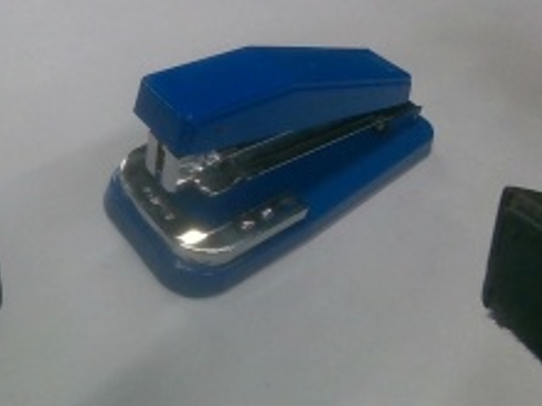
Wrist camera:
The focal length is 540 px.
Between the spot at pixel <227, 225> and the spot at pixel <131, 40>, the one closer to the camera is the spot at pixel <227, 225>.
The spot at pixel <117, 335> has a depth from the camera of 15 cm.
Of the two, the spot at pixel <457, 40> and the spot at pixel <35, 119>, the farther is the spot at pixel <457, 40>.
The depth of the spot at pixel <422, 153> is 23 cm.
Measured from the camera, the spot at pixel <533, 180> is 24 cm away.
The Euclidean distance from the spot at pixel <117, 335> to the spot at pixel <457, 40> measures 25 cm.
